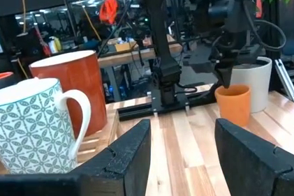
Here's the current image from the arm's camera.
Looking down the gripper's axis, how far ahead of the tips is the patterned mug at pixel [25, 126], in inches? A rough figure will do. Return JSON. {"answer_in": 4}
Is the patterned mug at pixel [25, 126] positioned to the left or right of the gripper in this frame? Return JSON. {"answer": "left"}
